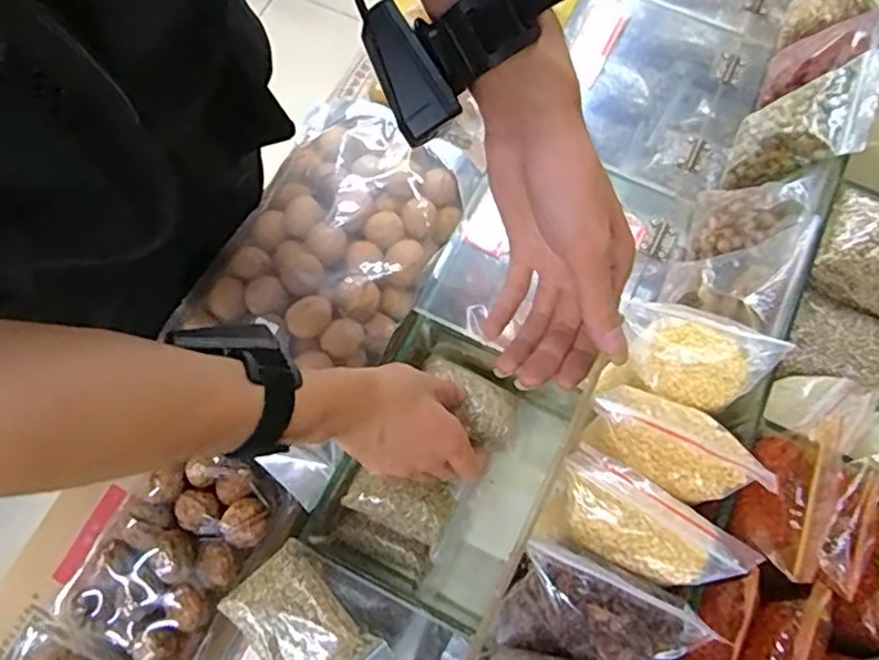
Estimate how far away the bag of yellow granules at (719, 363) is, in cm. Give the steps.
Opposite edges: (622, 306), (782, 360)
True size ≈ 11.5 cm
Size in the image = √((782 − 622)² + (360 − 306)²) = 169 px
Focal length ≈ 640 px
Depth = focal length × true size / size in the image = 640 × 11.5 / 169 = 43.6 cm
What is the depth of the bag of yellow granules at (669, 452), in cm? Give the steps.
Opposite edges: (610, 389), (774, 490)
True size ≈ 11.8 cm
Size in the image = √((774 − 610)² + (490 − 389)²) = 193 px
Depth = focal length × true size / size in the image = 640 × 11.8 / 193 = 39.1 cm
